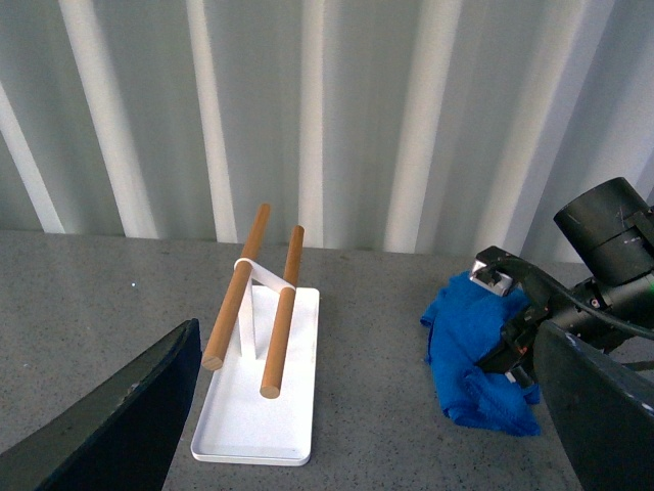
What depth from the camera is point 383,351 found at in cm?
49.1

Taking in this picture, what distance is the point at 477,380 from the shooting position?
0.384m

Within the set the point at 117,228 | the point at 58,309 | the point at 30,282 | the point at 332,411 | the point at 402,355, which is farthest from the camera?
the point at 117,228

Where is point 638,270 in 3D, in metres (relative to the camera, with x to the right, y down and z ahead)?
(0.223, 0.014, 0.289)

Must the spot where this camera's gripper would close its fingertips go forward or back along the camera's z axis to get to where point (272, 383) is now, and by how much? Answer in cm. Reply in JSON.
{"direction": "forward", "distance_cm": 19.6}

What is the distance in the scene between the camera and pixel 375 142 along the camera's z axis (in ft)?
2.015

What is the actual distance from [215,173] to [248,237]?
0.745 feet

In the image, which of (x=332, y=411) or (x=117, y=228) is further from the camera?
(x=117, y=228)

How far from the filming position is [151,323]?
0.512m

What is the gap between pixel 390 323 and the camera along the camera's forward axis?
0.532m

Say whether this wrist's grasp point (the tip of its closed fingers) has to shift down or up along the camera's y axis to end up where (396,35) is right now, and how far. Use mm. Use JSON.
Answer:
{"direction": "up", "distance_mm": 301}

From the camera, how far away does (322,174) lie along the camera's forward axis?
0.604m

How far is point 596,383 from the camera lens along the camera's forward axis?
79mm

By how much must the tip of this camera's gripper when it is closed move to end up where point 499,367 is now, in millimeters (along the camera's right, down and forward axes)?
(151, 87, 275)

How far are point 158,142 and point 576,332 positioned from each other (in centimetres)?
59.3

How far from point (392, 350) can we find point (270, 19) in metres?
0.447

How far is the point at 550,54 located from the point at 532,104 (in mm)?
63

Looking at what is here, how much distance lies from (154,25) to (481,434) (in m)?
0.628

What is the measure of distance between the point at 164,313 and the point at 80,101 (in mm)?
340

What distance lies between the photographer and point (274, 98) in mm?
590

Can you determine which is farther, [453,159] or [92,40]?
[453,159]

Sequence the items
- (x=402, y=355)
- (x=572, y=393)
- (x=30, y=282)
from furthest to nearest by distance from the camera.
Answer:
(x=30, y=282) → (x=402, y=355) → (x=572, y=393)

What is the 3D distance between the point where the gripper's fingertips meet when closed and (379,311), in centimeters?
46.0

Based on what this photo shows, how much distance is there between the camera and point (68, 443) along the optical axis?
61 millimetres

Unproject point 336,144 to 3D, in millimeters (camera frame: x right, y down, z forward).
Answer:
(15, -153, 587)

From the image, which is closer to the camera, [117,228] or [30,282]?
[30,282]

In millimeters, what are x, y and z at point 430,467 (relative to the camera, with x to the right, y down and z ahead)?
(95, 197, 368)
